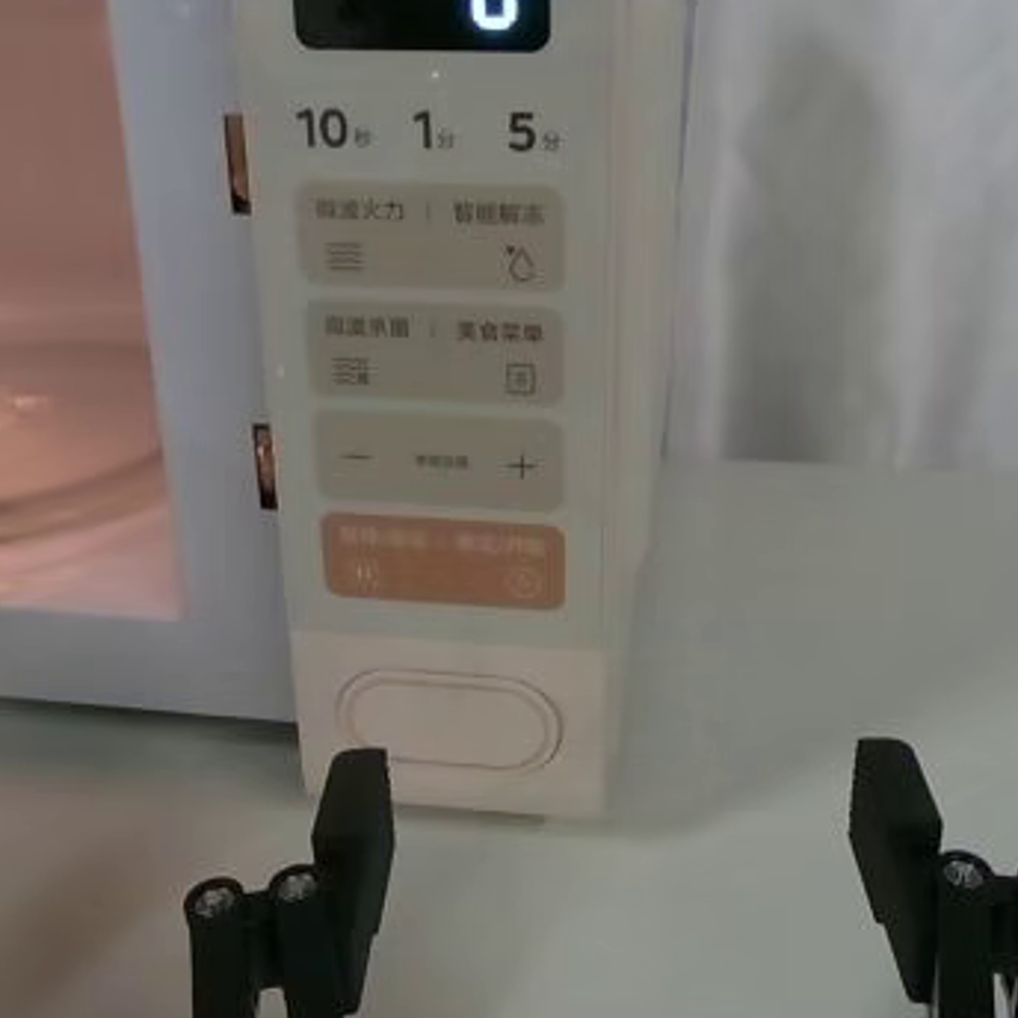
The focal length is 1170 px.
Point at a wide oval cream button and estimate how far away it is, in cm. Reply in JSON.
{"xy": [433, 717], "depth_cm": 29.7}
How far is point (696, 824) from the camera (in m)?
0.324
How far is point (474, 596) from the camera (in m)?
0.282
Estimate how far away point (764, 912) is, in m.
0.295
